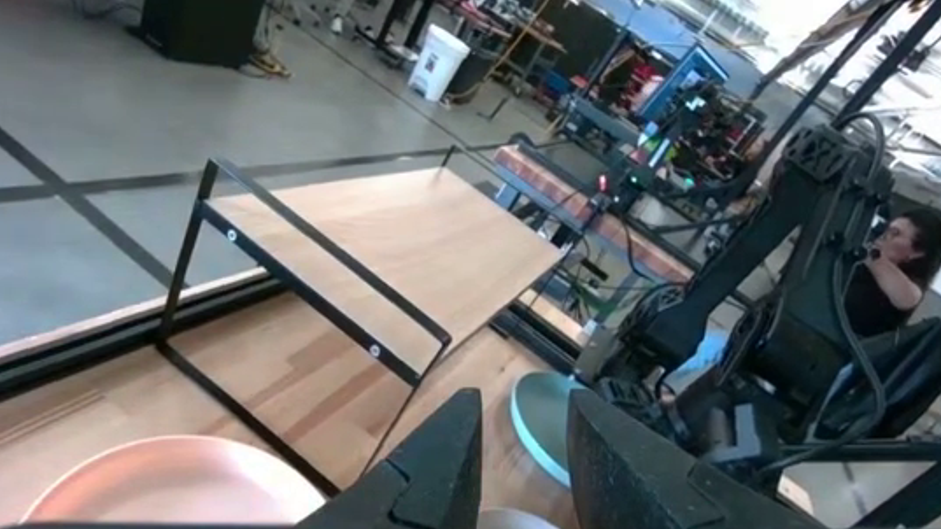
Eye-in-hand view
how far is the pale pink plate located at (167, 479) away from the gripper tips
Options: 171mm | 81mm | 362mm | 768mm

362mm

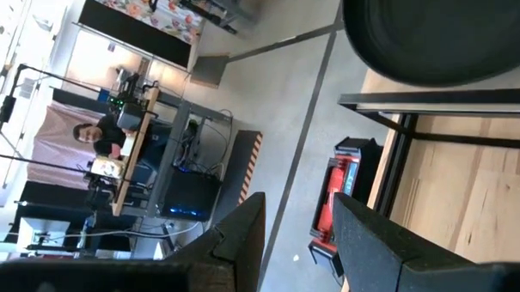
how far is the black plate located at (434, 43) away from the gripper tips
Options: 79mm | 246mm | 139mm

246mm

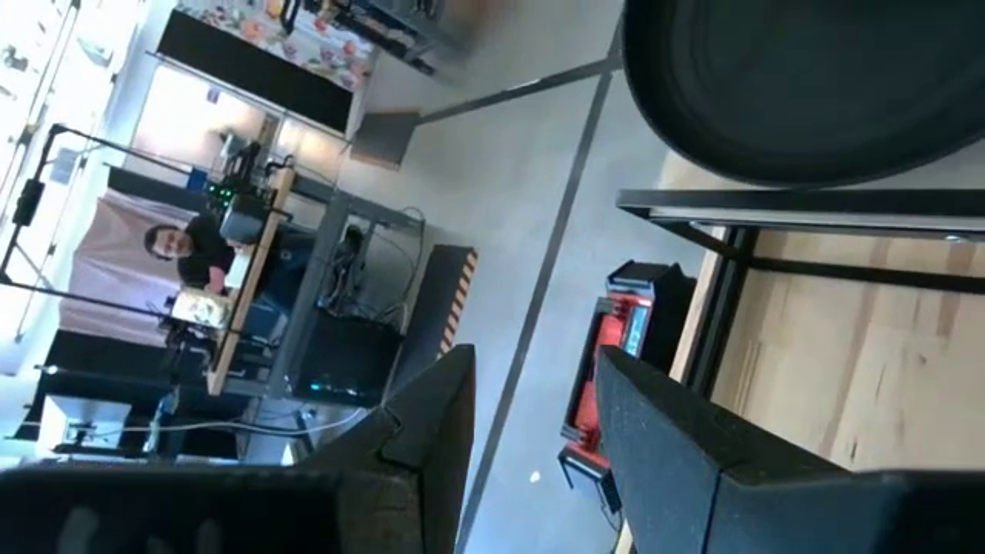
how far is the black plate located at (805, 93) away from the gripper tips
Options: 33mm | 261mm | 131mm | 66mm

261mm

